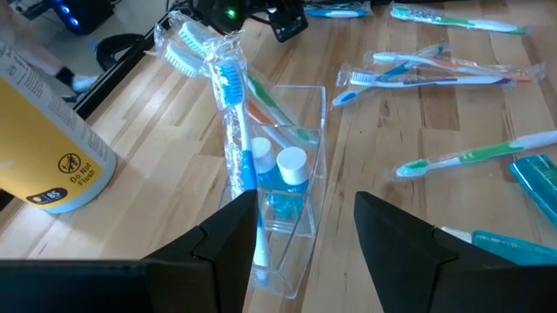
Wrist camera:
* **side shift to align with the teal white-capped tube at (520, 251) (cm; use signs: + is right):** +17.2
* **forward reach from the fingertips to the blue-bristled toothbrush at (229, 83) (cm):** 7.9
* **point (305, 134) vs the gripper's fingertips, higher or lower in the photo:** higher
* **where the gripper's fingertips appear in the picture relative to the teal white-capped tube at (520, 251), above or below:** above
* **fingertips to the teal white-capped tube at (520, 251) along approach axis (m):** 0.079
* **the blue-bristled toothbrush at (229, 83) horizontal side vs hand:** left
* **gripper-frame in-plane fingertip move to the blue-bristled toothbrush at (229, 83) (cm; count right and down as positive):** -4.1, -4.0
